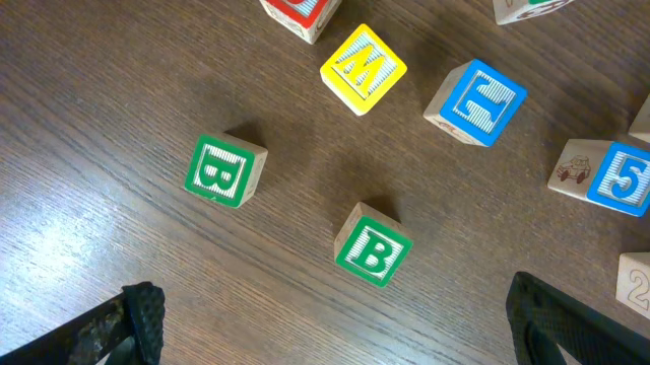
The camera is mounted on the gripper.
Input: Is the blue block @ [620, 191] less than 0.3 metres away from the gripper tips or not?
A) No
B) Yes
Output: B)
Input: Tell me whether the pale block @ [633, 284] sits left of the fingers.
A) Yes
B) No
Output: B)
